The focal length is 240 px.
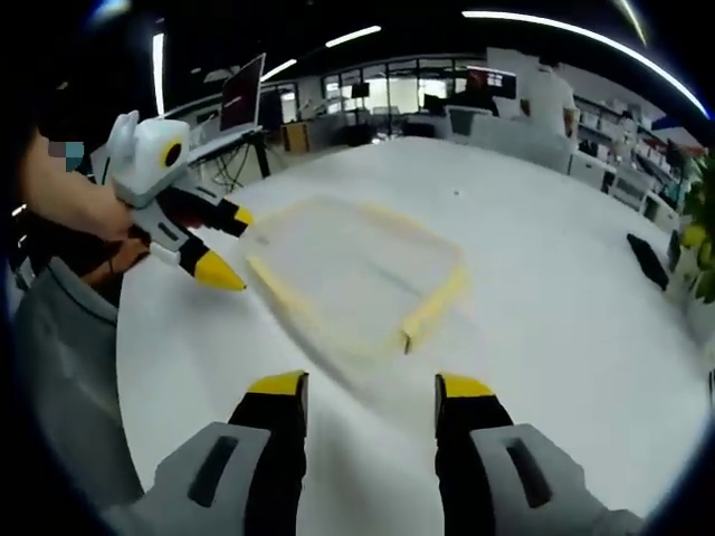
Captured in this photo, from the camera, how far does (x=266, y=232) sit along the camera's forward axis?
0.334m

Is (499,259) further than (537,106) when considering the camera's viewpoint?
No

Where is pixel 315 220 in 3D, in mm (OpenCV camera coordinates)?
(-77, -78, 349)

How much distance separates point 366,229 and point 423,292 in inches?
5.26

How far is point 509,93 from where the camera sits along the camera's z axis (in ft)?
6.486

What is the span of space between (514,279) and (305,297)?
21.9 cm

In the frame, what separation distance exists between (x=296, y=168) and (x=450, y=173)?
437 millimetres

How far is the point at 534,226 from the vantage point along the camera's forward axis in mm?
304

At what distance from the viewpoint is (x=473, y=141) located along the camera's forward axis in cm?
84.8

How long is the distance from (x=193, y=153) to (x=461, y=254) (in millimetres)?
767

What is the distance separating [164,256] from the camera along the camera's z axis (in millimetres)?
148

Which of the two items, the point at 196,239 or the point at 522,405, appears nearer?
the point at 522,405

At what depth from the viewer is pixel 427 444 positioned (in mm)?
115

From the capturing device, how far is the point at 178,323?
0.201 metres

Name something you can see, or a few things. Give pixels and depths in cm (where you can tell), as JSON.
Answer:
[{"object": "container", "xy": [349, 269], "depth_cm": 25.1}, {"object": "phone", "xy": [645, 259]}]

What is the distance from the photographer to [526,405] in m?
0.121

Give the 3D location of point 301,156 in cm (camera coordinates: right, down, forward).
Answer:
(-131.6, -230.7, 423.8)

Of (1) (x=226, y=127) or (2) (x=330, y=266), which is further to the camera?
(1) (x=226, y=127)
